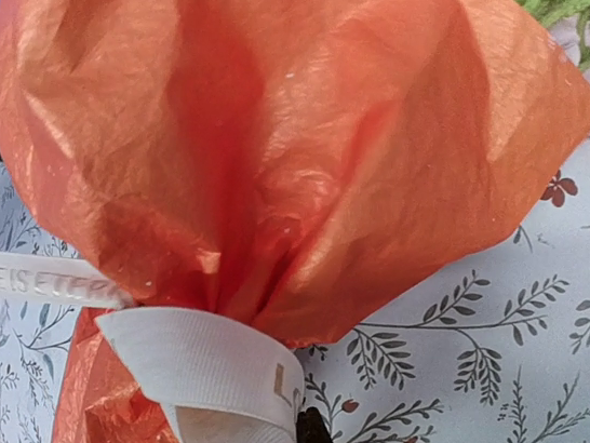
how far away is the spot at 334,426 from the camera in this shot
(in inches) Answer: 5.1
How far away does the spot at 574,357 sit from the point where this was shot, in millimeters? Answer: 99
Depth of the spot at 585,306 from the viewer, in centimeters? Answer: 10.3
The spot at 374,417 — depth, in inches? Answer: 4.9
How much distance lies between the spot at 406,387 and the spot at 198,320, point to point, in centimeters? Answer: 9.3
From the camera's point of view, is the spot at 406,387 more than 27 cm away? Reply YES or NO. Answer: NO.
